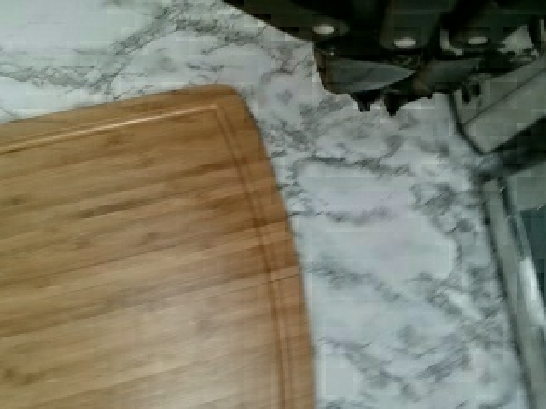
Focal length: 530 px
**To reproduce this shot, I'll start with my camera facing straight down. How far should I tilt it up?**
10 degrees

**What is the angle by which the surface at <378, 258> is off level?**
0 degrees

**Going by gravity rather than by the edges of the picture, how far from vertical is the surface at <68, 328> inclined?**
89 degrees

